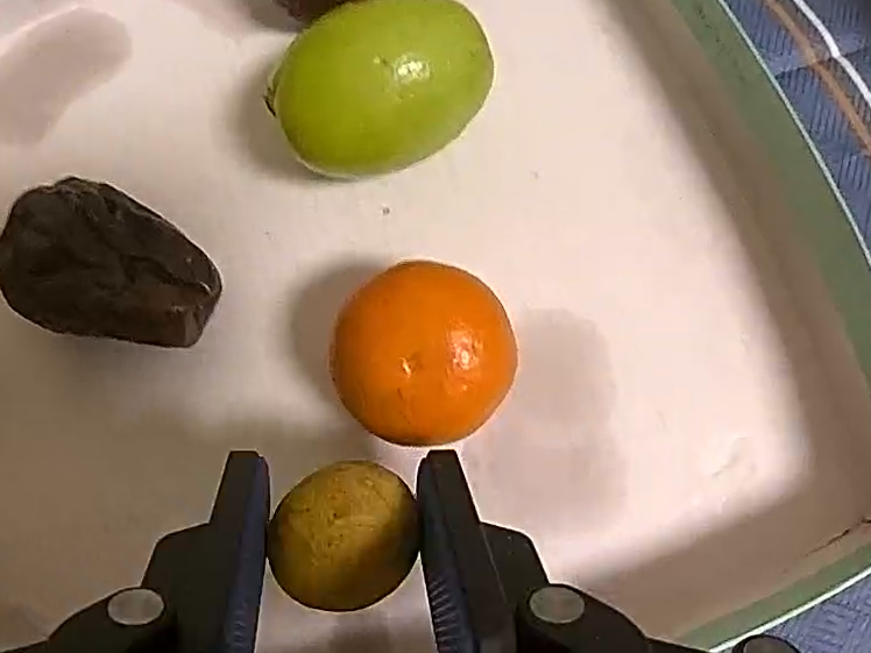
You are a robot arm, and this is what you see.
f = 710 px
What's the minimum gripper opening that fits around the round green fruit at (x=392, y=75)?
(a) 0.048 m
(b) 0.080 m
a
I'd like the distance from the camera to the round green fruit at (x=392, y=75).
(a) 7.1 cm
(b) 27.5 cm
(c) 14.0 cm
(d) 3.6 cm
c
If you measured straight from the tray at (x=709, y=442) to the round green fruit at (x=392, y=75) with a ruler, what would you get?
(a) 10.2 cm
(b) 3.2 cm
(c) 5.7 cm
a
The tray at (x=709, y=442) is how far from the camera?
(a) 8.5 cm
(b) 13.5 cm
b
